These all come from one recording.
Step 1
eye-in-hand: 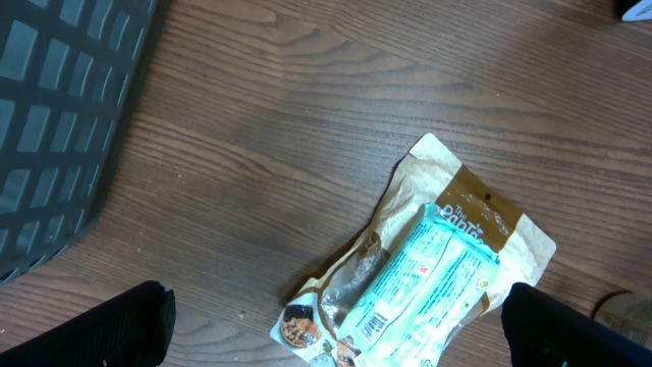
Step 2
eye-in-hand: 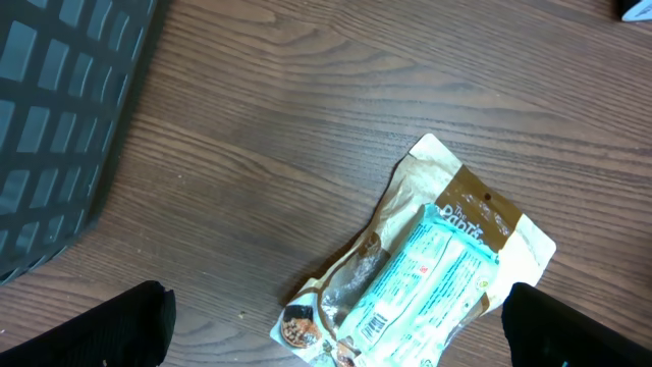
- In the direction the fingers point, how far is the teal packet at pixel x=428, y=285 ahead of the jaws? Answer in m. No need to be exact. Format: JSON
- {"result_m": 0.12}
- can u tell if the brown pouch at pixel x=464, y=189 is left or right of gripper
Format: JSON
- {"result": "right"}
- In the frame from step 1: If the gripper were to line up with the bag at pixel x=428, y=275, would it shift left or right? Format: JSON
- {"result": "right"}
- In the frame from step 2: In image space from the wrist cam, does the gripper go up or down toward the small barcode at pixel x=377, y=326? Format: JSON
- {"result": "down"}
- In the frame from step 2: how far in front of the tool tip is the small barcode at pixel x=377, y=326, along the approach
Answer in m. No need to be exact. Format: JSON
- {"result_m": 0.11}
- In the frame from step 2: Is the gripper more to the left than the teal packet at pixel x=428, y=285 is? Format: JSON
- {"result": true}
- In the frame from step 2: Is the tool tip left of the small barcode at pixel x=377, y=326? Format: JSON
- {"result": true}
